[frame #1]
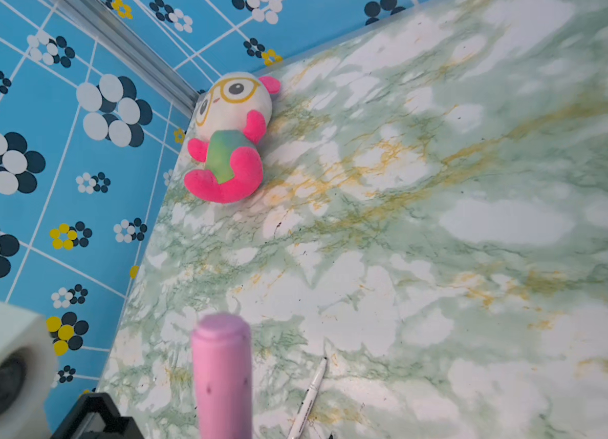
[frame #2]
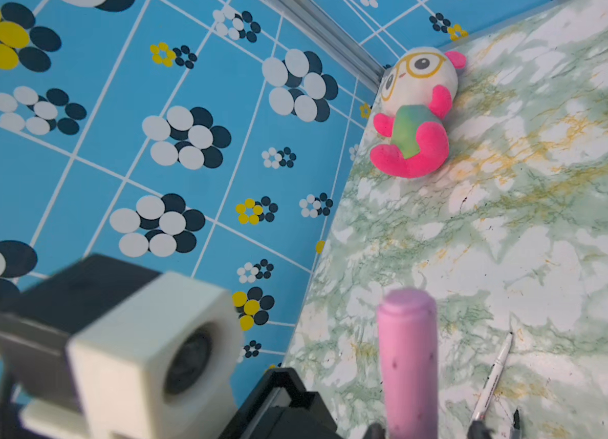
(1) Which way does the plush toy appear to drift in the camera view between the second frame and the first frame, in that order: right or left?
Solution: left
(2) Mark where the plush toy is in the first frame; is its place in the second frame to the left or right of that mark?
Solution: right
